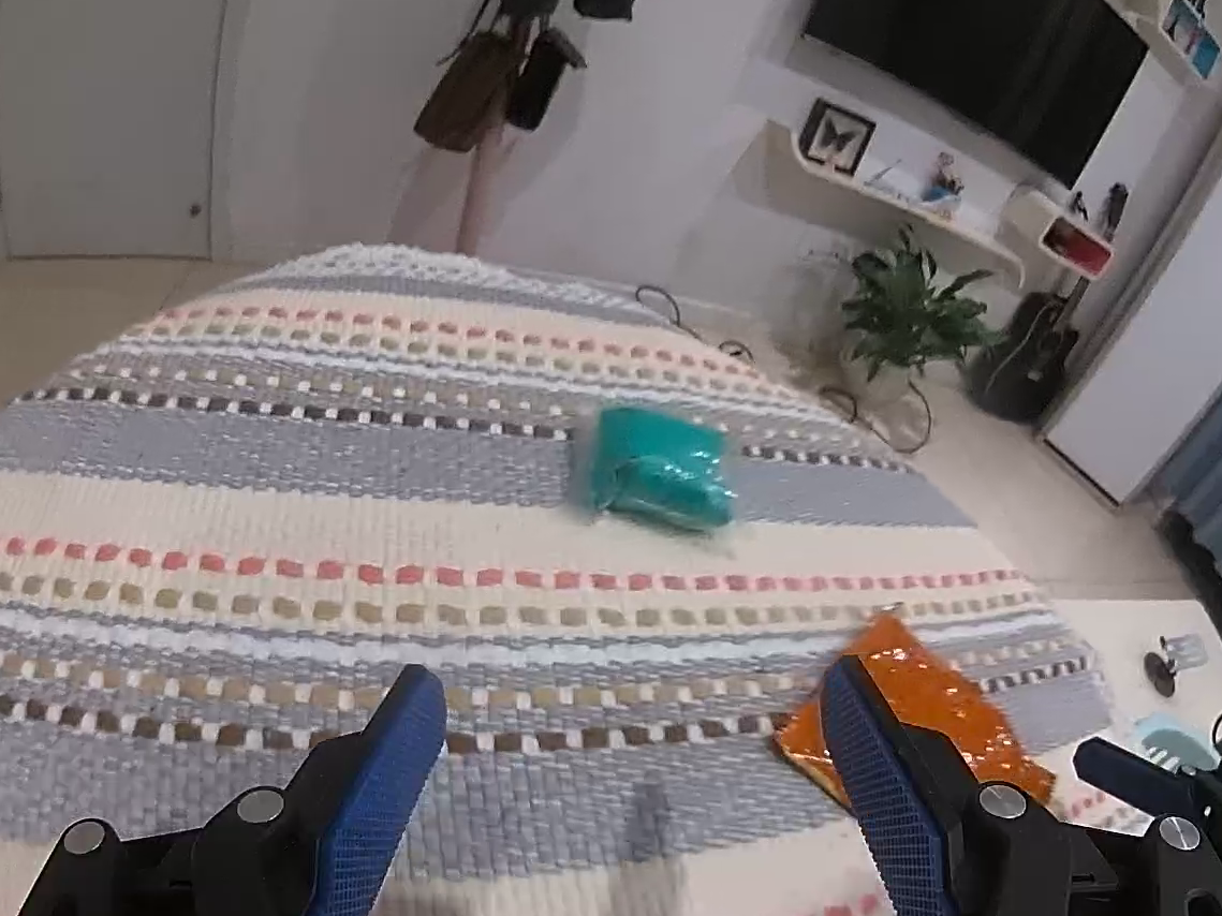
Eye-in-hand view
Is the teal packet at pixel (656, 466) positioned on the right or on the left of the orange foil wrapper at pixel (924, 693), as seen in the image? left
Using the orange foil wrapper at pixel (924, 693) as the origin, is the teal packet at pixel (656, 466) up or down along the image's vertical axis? up
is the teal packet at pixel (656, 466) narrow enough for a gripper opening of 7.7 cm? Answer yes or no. Yes.
